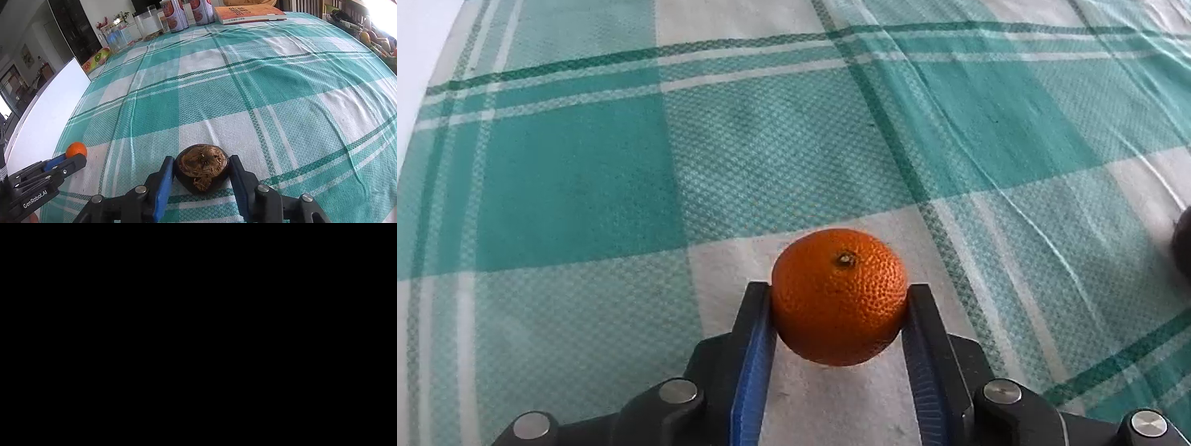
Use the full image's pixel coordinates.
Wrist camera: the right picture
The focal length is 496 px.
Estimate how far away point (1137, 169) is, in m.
0.20
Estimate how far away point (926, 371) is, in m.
0.09
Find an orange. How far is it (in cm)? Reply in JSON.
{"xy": [839, 306], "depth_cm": 10.2}
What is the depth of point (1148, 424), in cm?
6.0
